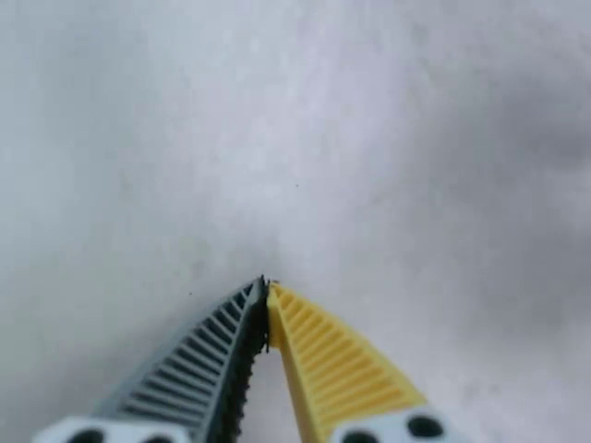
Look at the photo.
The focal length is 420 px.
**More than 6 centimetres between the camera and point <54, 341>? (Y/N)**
Y

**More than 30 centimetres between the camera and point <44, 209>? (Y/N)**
N

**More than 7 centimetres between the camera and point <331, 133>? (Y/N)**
Y

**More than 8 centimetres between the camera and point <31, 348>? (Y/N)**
Y

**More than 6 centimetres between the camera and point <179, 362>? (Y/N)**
Y

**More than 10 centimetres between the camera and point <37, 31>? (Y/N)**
Y

